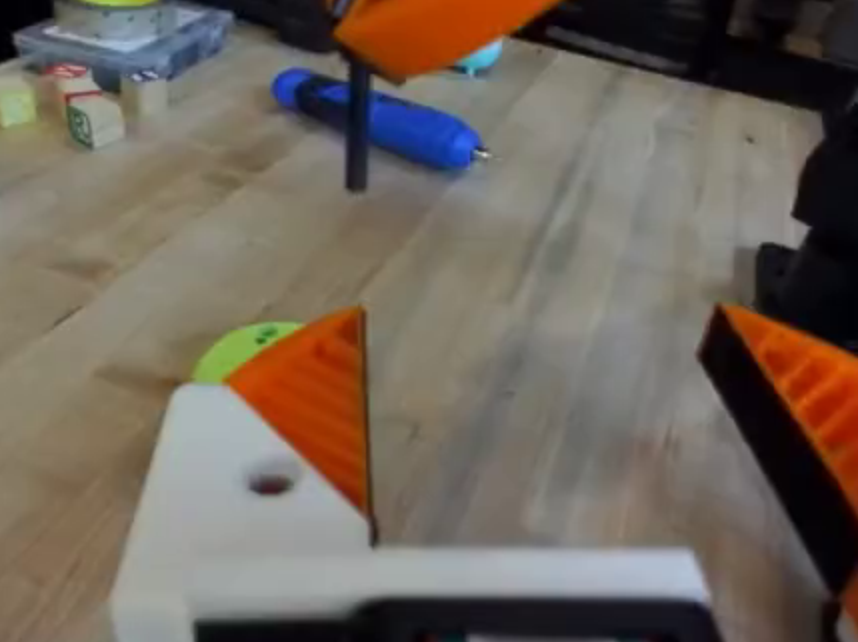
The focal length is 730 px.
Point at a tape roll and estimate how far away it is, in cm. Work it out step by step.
Pixel: (109, 9)
Endpoints: (55, 9), (163, 9)
Span in the image = 163 - 55 = 108 px
Real span ≈ 9.8 cm
Depth = focal length · real span / span in the image = 730 · 9.8 / 108 = 66.2 cm
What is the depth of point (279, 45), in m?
0.831
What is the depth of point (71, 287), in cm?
44.2
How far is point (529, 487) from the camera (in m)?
0.359
